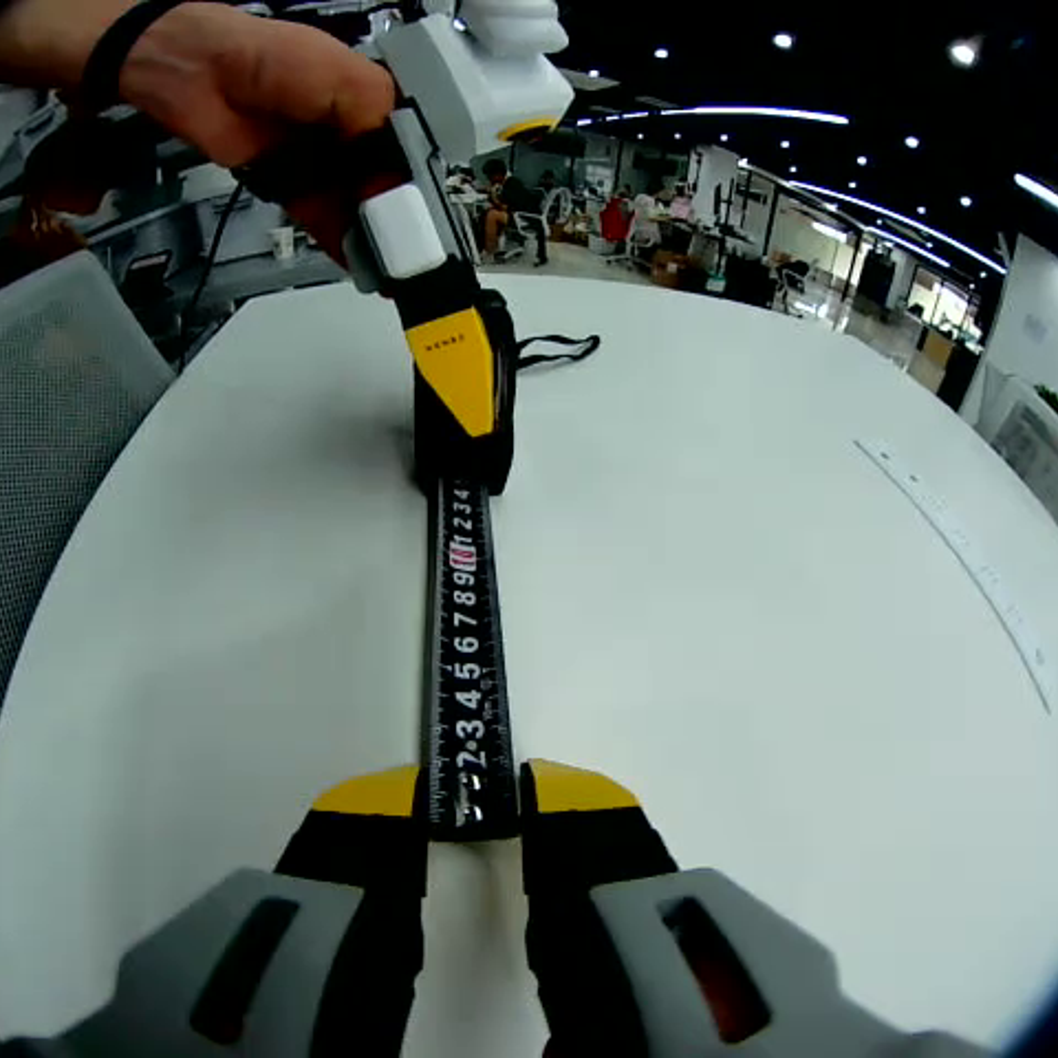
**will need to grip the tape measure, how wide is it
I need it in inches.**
~0.9 inches

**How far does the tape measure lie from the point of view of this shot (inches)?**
~4.9 inches

